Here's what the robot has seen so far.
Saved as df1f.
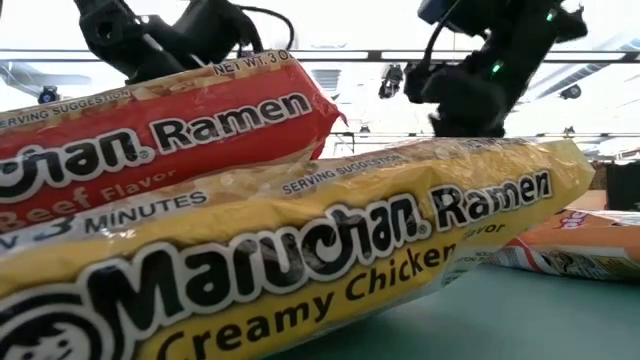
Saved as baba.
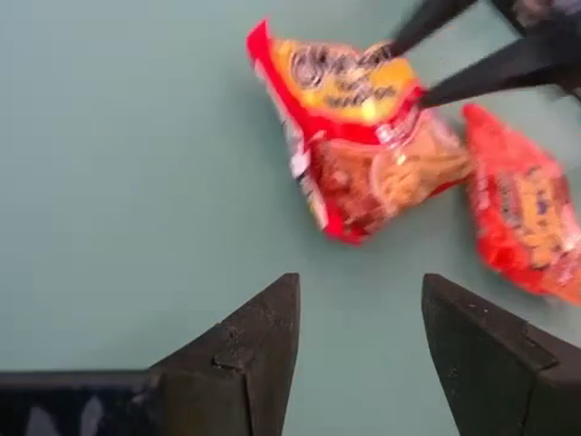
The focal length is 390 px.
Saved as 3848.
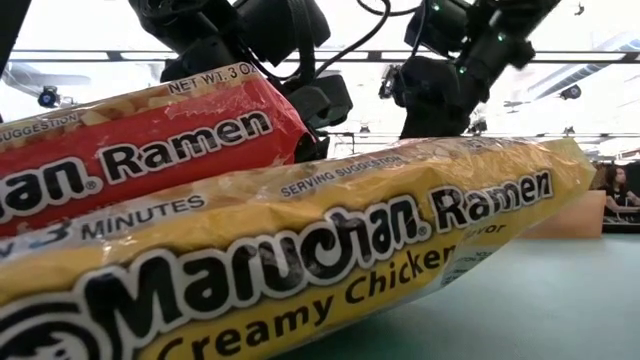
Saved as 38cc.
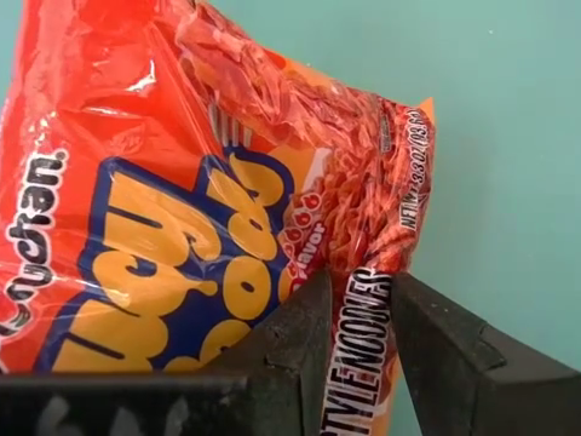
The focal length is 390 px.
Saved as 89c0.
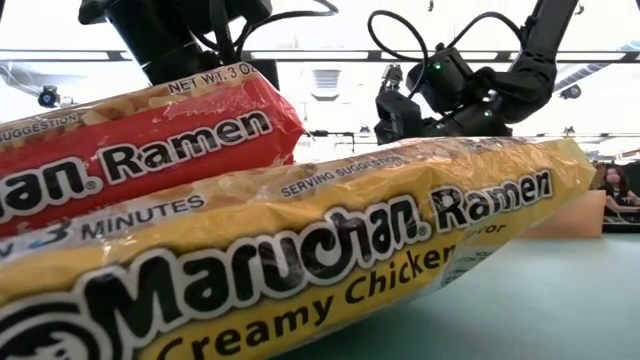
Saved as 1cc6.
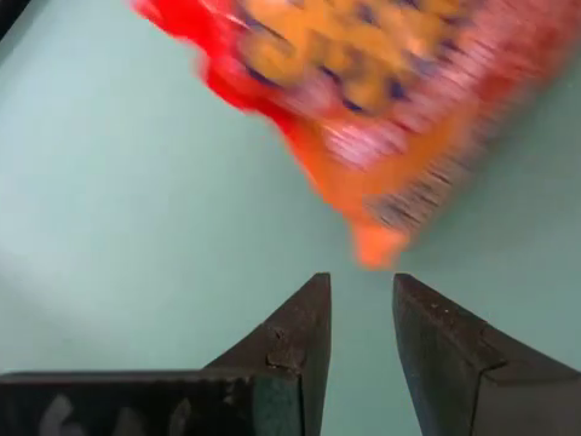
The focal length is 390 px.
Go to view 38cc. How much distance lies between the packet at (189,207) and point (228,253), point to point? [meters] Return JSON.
{"result_m": 0.013}

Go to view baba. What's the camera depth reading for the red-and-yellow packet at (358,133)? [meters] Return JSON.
{"result_m": 0.186}

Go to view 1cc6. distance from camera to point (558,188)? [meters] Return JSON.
{"result_m": 0.144}

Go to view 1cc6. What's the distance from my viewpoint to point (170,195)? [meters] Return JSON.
{"result_m": 0.221}

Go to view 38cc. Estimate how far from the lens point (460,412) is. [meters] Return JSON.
{"result_m": 0.062}

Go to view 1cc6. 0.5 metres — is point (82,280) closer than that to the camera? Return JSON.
{"result": true}

